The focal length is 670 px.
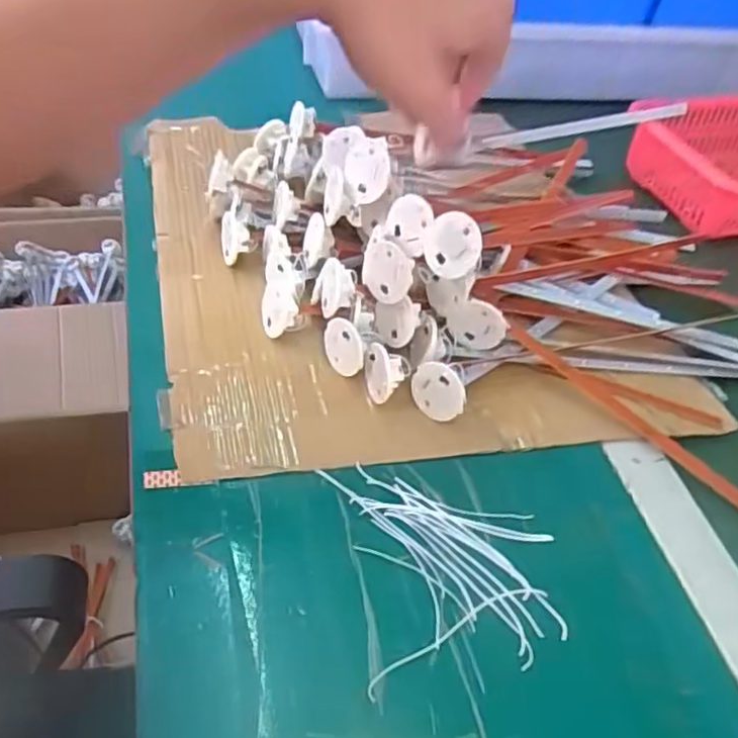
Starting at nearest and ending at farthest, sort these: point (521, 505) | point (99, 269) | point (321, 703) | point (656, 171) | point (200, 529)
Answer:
point (321, 703)
point (200, 529)
point (521, 505)
point (656, 171)
point (99, 269)

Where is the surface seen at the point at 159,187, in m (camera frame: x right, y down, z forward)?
(-0.185, -0.153, 0.600)

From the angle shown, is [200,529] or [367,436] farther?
[367,436]

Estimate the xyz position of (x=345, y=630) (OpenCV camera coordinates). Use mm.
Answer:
(-13, 138, 337)

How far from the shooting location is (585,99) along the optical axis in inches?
34.19

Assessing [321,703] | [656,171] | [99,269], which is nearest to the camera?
[321,703]

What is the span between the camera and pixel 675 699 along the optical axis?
332mm

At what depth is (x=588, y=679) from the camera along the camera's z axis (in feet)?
1.092

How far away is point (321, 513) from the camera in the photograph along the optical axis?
0.387 m

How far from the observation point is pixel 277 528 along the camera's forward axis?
376mm

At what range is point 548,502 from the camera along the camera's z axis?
0.412m

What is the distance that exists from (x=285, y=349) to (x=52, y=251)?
940 mm

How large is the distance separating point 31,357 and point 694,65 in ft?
2.984

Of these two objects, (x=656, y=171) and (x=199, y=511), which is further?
(x=656, y=171)

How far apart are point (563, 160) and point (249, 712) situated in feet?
1.853

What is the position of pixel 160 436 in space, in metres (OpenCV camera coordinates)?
(-0.133, 0.044, 0.412)

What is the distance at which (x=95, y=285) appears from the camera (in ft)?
4.147

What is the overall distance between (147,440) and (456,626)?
0.712 ft

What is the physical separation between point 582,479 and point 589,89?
57.6 cm

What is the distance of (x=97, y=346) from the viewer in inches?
39.06

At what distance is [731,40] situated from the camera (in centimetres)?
83.9

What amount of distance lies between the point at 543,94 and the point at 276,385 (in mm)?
562

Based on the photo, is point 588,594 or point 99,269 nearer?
point 588,594
